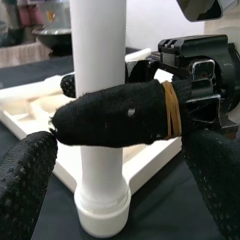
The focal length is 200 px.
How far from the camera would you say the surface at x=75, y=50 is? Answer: Around 12.4 cm.
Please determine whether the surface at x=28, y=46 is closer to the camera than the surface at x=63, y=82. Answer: No.
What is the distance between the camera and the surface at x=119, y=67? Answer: Around 12.5 cm.
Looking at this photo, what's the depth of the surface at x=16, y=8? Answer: Around 103.1 cm.
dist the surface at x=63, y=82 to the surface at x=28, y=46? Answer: Around 107.3 cm.
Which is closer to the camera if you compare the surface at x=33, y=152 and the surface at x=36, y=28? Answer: The surface at x=33, y=152.
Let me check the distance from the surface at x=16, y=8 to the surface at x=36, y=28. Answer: Around 13.2 cm.
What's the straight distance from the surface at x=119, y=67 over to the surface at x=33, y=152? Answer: Around 7.4 cm.
